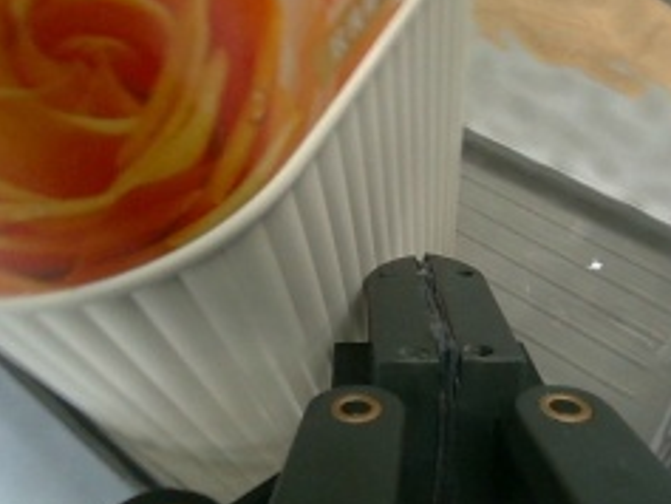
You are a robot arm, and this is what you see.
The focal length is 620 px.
How long would a straight line from the surface at (581,312) to the surface at (491,256) be in cm? Use a full sentence.
Measured in 3D, the distance from the surface at (581,312) to the surface at (491,256) is 3.2 centimeters.

How far back from the lens is the surface at (491,256) in cm? Use a full sentence.
Looking through the camera, the surface at (491,256) is about 19.0 centimeters away.

Check: the surface at (525,338) nearer than 7.7 centimeters to camera?
No.

quick check: the surface at (646,502) or the surface at (581,312) closer to cam? Use a full sentence.
Out of the surface at (646,502) and the surface at (581,312), closest to the camera is the surface at (646,502).

Estimate depth: the surface at (542,344). (in cm) Use a full sentence.
The distance between the lens and the surface at (542,344) is 17.3 centimeters.

Judge whether the surface at (38,468) lies more than 8 centimeters away from the camera.
Yes.

Say the depth of the surface at (545,15). (in cm) Use a full sentence.
The z-distance from the camera to the surface at (545,15) is 16.7 centimeters.

